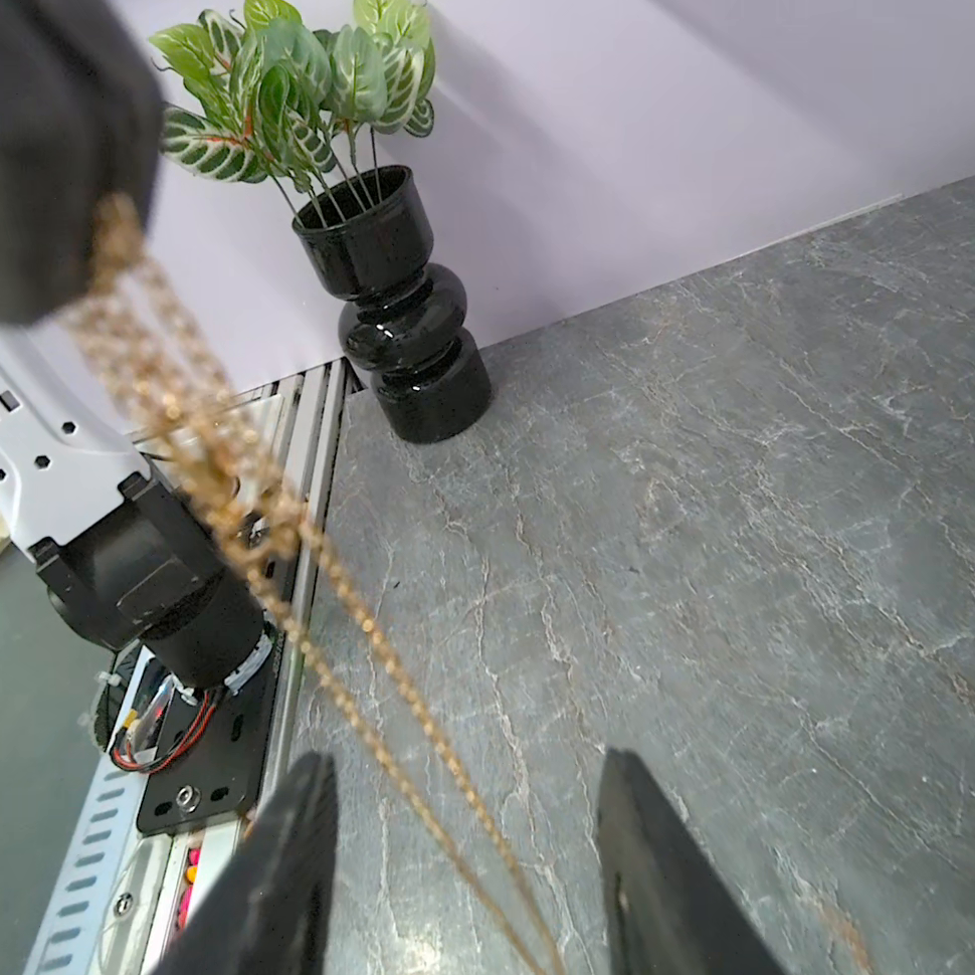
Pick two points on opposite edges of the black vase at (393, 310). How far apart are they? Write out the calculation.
Actual span: about 9.7 cm
Edge pixels: (339, 333), (461, 283)
Span in the image = sqrt((461 - 339)^2 + (333 - 283)^2) = 132 px
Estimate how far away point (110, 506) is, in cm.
32.8
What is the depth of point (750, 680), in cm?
32.1
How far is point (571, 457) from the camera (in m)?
0.474
